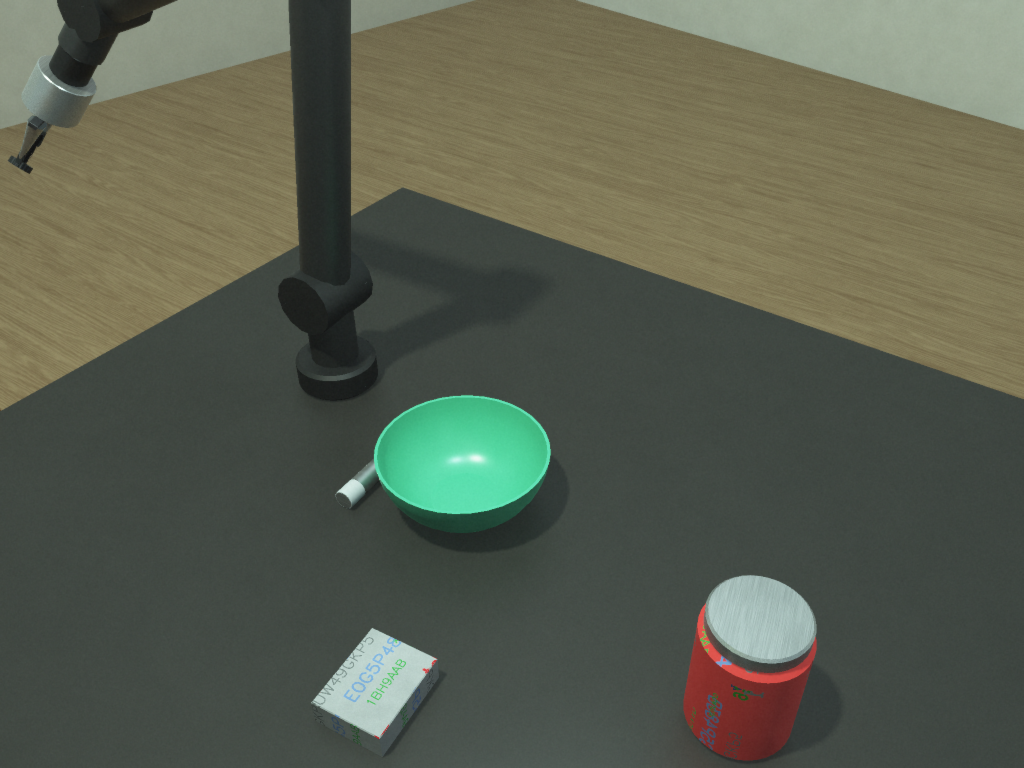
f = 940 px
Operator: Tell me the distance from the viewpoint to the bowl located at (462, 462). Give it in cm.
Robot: 98.7
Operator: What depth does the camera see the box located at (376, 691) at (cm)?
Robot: 74.8
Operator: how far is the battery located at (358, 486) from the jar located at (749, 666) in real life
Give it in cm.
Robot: 43.8
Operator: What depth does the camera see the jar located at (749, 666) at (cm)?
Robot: 65.9
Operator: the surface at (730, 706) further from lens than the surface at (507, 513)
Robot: Nope
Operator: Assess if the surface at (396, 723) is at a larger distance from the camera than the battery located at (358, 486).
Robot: Nope
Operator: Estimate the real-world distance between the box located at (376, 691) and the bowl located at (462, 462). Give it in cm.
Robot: 29.4
